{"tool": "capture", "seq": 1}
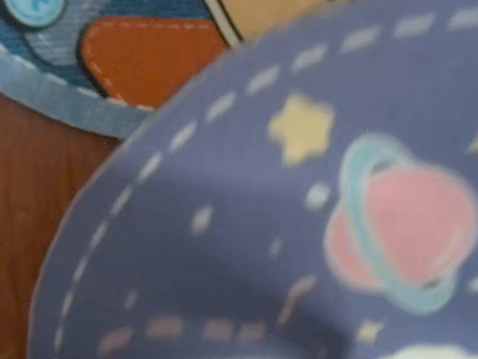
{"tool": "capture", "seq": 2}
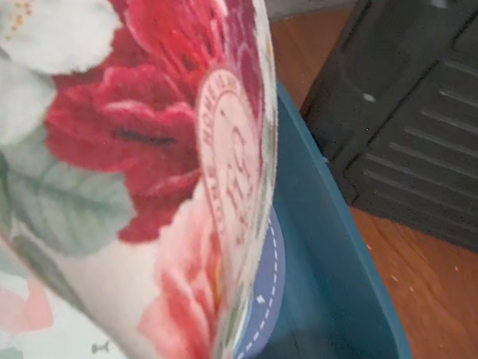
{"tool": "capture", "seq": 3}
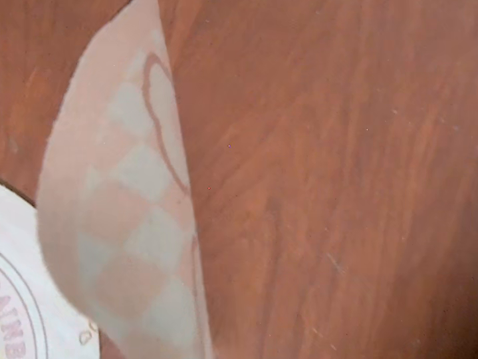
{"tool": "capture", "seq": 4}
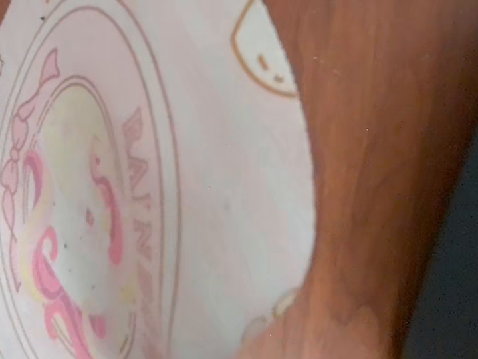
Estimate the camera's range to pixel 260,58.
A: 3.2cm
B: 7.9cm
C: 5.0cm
B
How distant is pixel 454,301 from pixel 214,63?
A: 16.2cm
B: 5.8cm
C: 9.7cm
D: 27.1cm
A
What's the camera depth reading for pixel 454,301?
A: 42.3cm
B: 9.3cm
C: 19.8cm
C
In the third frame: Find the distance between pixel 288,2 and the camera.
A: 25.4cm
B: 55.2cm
A
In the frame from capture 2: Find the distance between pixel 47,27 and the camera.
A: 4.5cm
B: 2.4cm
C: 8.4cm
C
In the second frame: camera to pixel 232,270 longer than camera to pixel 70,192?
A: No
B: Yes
B
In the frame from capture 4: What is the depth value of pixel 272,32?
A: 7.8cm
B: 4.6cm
A
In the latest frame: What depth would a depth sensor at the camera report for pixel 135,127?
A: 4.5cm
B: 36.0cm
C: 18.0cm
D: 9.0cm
D
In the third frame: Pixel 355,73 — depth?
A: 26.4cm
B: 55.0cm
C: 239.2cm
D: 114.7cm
A
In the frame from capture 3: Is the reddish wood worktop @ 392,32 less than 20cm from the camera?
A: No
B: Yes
A
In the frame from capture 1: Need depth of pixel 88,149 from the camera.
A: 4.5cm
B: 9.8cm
B
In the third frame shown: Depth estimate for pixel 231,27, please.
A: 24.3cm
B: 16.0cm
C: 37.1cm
A
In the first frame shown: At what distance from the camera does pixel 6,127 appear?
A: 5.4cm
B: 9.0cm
B
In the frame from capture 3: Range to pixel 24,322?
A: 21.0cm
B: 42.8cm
A
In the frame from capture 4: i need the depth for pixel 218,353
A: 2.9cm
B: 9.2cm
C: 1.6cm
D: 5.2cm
B
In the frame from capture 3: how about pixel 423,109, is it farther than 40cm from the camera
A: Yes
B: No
B
